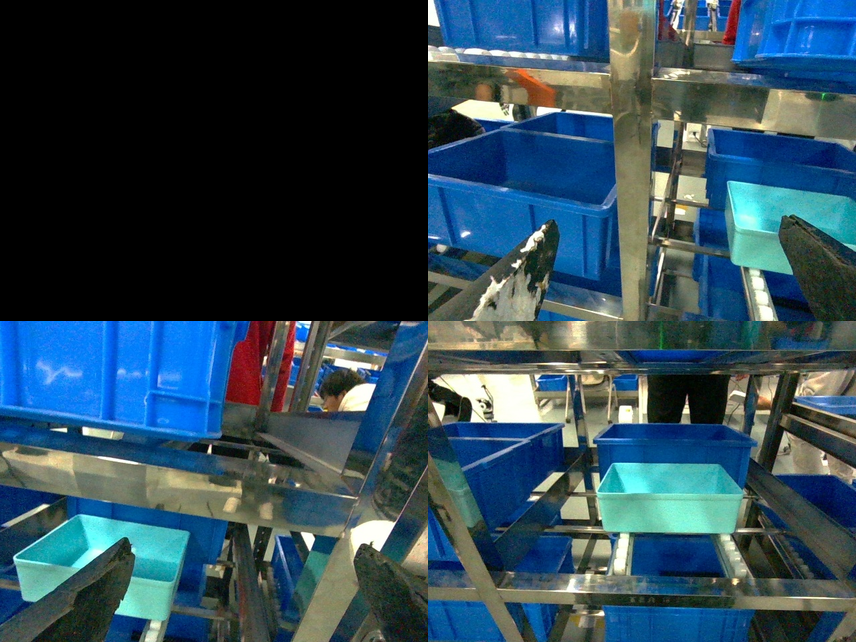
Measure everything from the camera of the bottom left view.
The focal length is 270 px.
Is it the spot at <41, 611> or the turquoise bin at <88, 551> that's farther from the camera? The turquoise bin at <88, 551> is deeper.
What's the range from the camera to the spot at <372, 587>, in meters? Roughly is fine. I'd say 0.09 meters.
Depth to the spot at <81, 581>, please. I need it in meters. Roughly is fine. 0.07 meters.
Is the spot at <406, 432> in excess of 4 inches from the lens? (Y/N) Y
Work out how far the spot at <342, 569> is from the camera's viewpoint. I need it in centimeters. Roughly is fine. Around 22 centimeters.
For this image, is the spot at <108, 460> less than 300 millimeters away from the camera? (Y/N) Y
